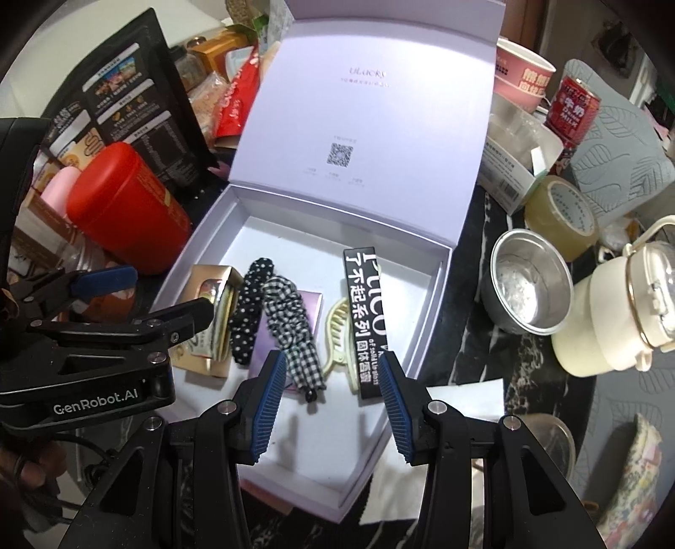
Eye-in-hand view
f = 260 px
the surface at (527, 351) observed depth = 8 inches
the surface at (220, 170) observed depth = 11 inches
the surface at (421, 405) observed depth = 3 inches
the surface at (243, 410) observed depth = 3 inches
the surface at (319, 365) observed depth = 7 inches
